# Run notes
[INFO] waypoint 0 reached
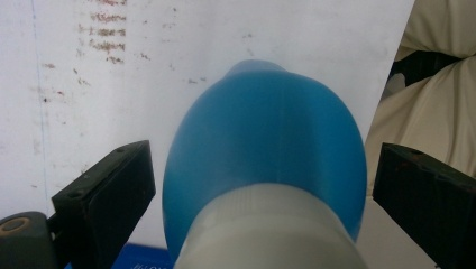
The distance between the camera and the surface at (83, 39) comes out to 20.6 cm.
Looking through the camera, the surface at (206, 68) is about 21.0 cm away.
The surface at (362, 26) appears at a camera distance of 19.8 cm.
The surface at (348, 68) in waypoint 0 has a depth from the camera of 20.7 cm.
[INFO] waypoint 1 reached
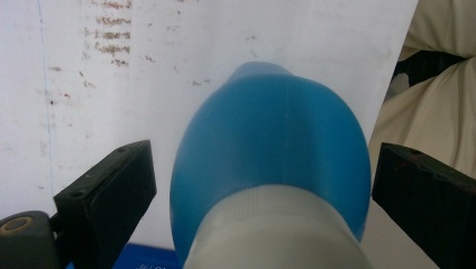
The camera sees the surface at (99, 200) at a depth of 6.3 cm.
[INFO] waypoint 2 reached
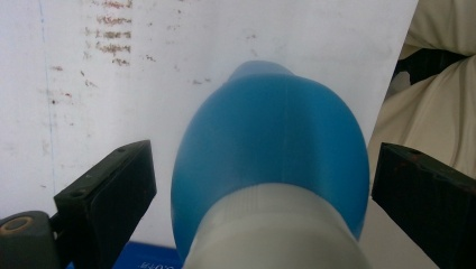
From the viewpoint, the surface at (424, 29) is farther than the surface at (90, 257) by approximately 26.6 cm.
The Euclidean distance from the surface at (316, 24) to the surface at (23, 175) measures 32.0 cm.
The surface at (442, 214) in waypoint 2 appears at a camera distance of 6.8 cm.
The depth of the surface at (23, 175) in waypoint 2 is 25.0 cm.
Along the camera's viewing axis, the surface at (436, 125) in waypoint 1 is 33.1 cm out.
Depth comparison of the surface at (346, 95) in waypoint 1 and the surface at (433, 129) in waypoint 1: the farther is the surface at (433, 129) in waypoint 1.
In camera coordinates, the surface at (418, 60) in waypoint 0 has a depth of 41.2 cm.
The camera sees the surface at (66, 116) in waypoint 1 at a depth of 22.8 cm.
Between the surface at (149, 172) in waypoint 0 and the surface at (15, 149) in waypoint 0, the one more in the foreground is the surface at (149, 172) in waypoint 0.
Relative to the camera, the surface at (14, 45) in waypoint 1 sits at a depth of 21.3 cm.
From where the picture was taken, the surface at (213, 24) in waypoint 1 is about 20.3 cm away.
